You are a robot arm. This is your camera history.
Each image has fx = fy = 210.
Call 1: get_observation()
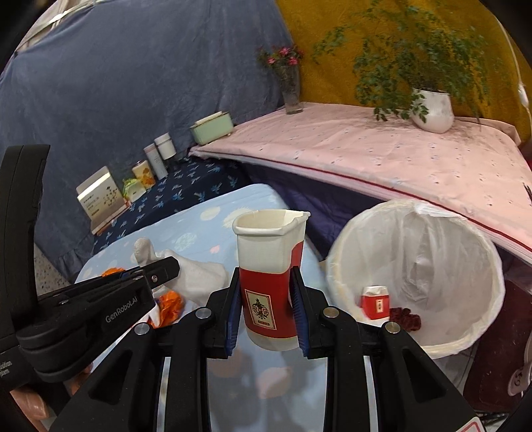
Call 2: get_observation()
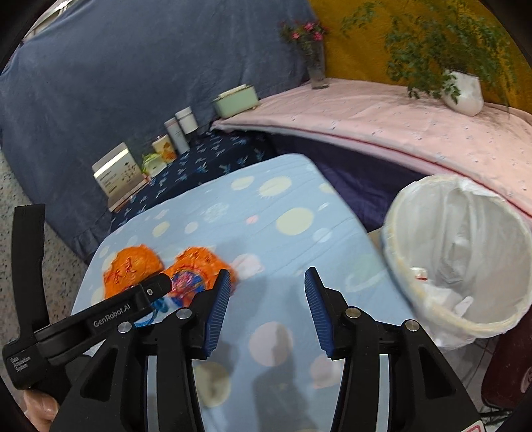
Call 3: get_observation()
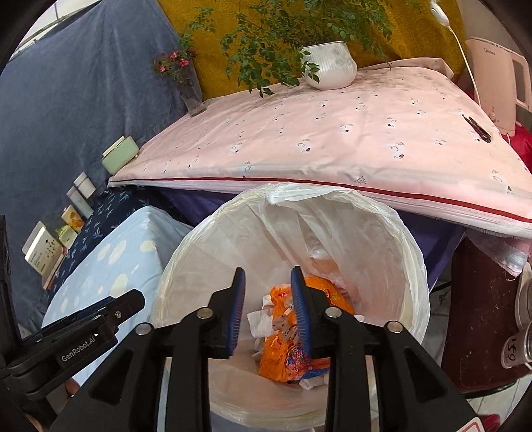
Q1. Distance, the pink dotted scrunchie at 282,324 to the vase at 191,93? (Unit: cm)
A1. 110.0 centimeters

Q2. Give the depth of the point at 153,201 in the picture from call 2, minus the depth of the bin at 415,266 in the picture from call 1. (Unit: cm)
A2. 29.6 centimeters

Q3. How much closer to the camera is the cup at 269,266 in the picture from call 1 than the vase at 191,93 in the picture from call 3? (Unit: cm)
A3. 78.1 centimeters

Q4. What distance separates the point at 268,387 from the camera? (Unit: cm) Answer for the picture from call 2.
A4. 14.7 centimeters

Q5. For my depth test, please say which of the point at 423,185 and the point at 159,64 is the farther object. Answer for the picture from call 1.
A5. the point at 159,64

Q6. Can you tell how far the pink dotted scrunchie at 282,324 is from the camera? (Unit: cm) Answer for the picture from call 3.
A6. 24.6 centimeters

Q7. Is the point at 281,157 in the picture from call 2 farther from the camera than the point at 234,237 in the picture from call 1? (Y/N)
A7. Y

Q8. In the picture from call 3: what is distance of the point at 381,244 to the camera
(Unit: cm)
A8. 17.6 centimeters

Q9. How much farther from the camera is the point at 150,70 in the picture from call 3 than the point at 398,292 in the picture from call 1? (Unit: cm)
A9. 38.5 centimeters

